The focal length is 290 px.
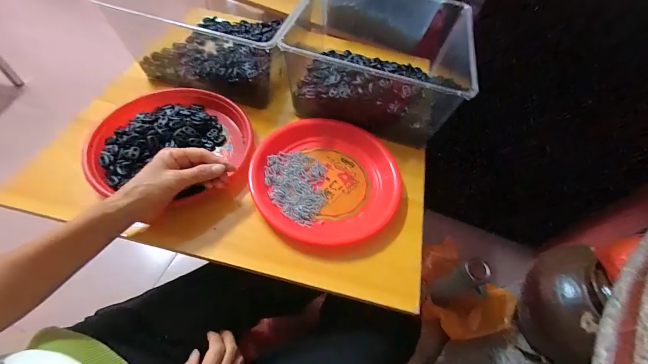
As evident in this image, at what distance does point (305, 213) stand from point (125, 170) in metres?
0.267

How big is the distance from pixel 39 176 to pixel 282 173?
0.341 meters

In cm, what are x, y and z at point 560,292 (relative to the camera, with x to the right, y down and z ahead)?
(51.8, 24.3, 64.2)

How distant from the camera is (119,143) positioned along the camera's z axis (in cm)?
44.5

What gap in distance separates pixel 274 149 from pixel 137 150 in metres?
0.200

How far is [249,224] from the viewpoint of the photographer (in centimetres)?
42.0

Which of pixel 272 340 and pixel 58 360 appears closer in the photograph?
pixel 58 360

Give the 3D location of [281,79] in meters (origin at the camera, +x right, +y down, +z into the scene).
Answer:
(-0.087, -0.209, 0.597)

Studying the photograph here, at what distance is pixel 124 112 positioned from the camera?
477 millimetres

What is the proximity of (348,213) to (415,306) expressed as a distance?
0.153 metres

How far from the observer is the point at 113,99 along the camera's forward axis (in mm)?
536

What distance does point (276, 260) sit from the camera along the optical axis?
0.396 metres

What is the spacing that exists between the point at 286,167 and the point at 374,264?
199 millimetres

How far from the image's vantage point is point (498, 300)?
76.0 centimetres

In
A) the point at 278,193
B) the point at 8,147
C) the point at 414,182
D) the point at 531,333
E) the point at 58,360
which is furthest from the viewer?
the point at 8,147

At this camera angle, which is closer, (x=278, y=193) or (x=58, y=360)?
(x=58, y=360)

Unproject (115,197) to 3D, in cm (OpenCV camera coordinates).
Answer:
(-24.2, 1.7, 34.0)

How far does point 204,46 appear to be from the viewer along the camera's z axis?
0.644m

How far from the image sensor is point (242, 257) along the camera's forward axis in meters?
0.392

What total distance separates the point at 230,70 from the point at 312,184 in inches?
9.81

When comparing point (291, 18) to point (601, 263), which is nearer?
point (291, 18)

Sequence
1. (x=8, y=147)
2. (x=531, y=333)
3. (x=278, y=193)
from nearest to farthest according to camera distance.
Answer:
(x=278, y=193), (x=531, y=333), (x=8, y=147)

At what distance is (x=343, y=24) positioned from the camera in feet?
2.410
